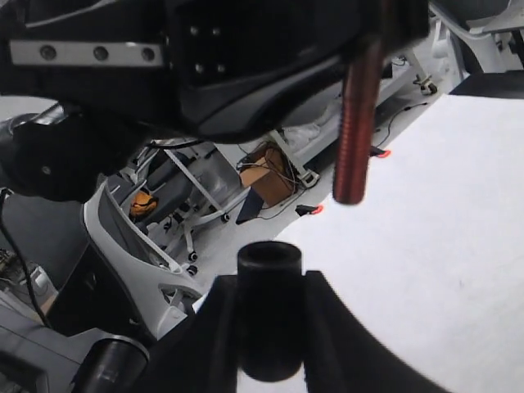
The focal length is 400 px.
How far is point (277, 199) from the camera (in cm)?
262.1
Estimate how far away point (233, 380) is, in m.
0.092
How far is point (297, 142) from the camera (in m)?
2.751
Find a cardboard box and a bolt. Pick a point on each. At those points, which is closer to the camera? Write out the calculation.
Cardboard box: pixel (264, 173), depth ≈ 256.1 cm
Bolt: pixel (47, 52), depth ≈ 15.6 cm
Compare the depths: 15.6 < 256.1
Closer to the camera: bolt
